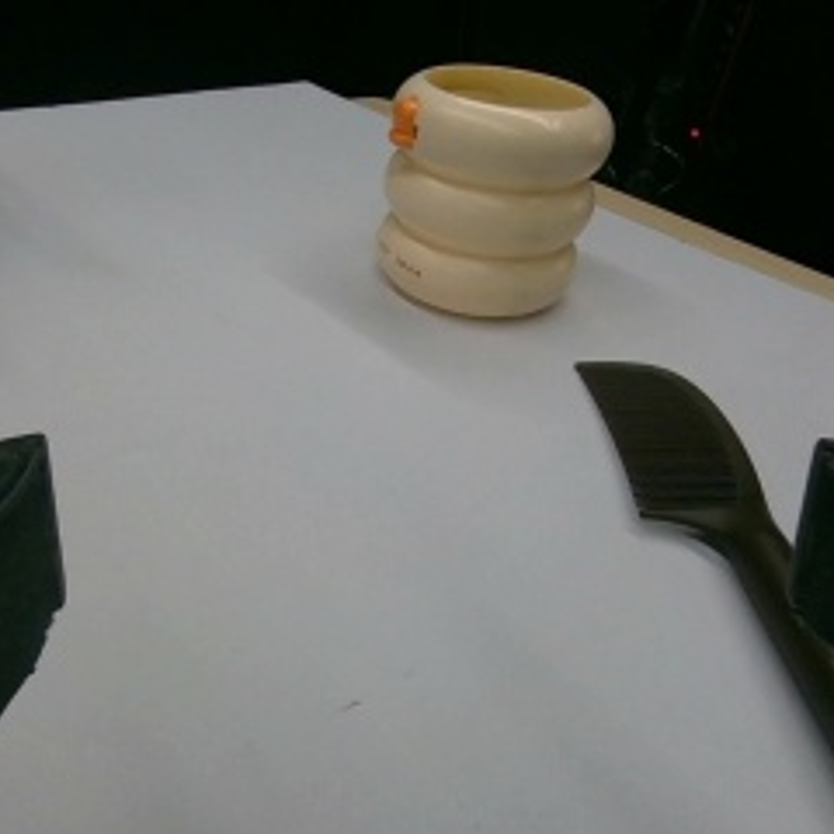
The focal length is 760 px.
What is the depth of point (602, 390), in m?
0.325
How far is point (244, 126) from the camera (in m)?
0.582
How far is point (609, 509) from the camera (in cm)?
26.7
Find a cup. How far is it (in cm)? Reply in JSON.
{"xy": [502, 133], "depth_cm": 31.4}
